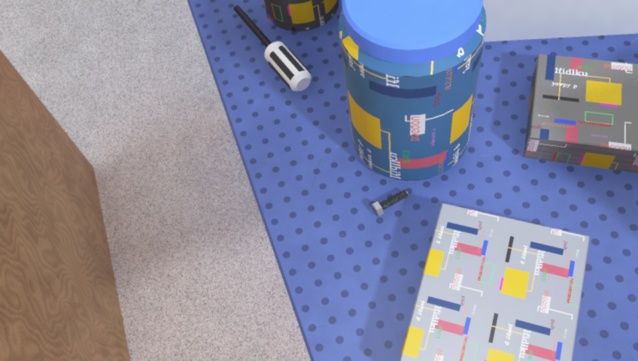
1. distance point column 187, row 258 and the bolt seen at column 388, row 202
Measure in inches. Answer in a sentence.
It comes to 36 in.
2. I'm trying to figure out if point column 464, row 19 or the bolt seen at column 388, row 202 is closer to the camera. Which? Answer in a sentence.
Pretty sure it's point column 464, row 19.
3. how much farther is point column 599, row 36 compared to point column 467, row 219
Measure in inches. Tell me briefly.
4 in farther.
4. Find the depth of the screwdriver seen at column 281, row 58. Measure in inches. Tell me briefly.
Somewhere near 20 in.
